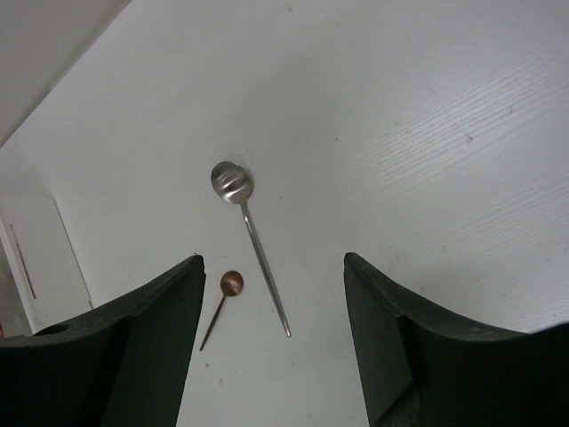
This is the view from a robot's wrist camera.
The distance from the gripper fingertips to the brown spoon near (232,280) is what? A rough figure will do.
0.29 m
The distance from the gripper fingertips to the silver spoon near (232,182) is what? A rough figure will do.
0.26 m
